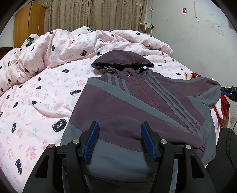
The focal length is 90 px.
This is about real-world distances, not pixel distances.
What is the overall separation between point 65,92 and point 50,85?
0.099 m

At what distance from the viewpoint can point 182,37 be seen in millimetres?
934

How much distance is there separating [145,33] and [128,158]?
224.2cm

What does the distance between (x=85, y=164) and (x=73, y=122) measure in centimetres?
7.0

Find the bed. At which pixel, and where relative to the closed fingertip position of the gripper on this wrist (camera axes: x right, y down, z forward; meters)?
(44,92), offset (-0.240, -0.060, 0.089)

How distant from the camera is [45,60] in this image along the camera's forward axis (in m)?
0.316

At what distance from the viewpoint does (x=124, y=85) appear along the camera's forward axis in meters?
0.227

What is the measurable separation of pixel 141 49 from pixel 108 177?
1.734 ft

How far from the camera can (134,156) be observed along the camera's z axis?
9.4 centimetres

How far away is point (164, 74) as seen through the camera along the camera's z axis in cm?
35.4

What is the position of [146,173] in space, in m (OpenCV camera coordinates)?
(0.032, 0.085, 0.076)

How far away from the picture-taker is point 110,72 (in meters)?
0.261

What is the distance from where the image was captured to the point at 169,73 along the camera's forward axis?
37.4 cm

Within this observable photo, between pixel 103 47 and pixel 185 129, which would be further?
pixel 103 47

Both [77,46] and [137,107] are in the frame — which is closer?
[137,107]

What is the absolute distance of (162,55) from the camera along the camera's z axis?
0.547 m

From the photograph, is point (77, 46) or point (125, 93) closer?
point (125, 93)

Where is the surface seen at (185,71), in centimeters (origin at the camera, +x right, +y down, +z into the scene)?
(42.0, -18.2, 43.7)
